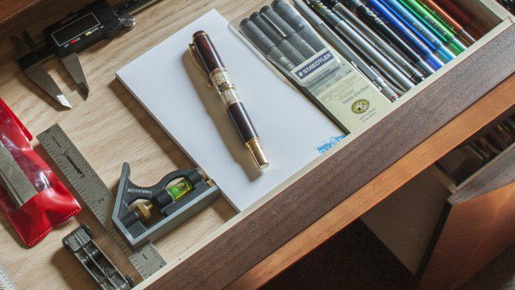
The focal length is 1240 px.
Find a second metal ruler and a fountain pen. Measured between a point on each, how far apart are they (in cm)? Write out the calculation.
Second metal ruler: pixel (95, 196), depth ≈ 93.2 cm
Fountain pen: pixel (226, 93), depth ≈ 95.2 cm
Offset in the image plane ≈ 12.6 cm
Depth offset = 95.2 − 93.2 = 2.0 cm
Straight-line distance = √(offset in the image plane² + depth offset²) = √(12.6² + 2.0²) = 12.8 cm
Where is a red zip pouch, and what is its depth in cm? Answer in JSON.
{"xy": [11, 166], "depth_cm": 92.9}
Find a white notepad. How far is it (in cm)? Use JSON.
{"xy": [212, 120], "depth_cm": 95.7}
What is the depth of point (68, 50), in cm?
98.6
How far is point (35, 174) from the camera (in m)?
0.933
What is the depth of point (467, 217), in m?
1.097
